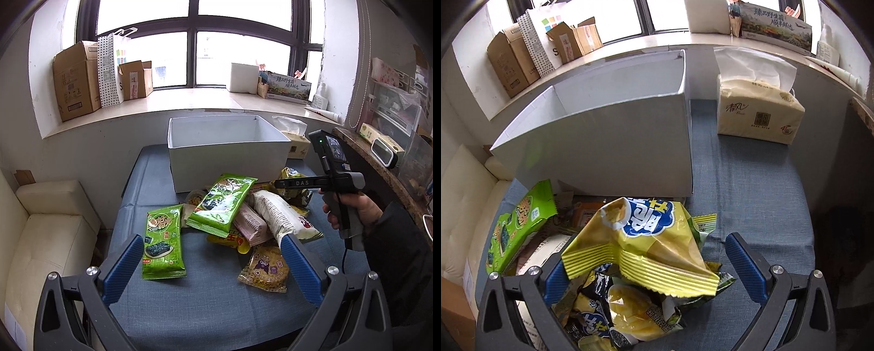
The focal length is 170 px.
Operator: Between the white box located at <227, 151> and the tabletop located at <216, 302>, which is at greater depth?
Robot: The white box
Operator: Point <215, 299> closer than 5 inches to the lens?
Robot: No
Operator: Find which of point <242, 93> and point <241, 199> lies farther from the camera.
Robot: Point <242, 93>
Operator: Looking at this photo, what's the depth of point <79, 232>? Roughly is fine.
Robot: 23 inches
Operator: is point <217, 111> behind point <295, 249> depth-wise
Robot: Yes
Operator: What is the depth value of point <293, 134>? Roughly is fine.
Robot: 20 inches
